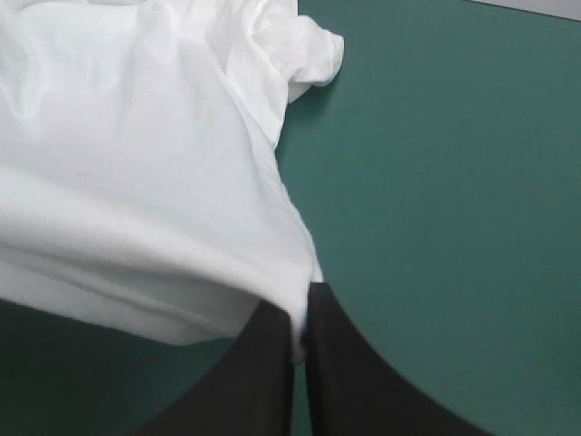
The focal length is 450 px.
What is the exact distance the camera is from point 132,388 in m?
0.312

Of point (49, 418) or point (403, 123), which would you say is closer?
point (49, 418)

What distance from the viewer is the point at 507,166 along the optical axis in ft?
1.270

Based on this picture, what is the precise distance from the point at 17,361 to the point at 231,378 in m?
0.311

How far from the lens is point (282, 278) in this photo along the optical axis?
0.392 ft

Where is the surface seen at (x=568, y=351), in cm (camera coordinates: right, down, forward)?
(20.4, 11.3, 33.0)

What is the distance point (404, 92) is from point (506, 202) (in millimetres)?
131

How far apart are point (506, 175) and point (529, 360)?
0.148 m

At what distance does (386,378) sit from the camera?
75 millimetres

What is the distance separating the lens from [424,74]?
0.422m

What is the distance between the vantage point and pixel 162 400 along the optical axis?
0.310m

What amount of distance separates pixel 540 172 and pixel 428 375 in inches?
7.82

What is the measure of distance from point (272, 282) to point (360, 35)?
1.223ft

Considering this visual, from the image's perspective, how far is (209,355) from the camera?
1.049 ft

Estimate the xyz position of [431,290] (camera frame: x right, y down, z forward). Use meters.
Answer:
(0.109, 0.071, 0.345)

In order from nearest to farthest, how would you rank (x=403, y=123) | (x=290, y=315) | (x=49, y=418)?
(x=290, y=315) < (x=49, y=418) < (x=403, y=123)

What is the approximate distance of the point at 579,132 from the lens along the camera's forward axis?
0.402 meters

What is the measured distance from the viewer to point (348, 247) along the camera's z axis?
35.6 centimetres

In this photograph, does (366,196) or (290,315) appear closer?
(290,315)

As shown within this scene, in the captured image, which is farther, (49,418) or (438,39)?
(438,39)

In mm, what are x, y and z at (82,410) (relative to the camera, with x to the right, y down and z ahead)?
(-139, 143, 304)

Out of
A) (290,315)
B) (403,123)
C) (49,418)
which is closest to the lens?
(290,315)

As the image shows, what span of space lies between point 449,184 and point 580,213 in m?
0.107
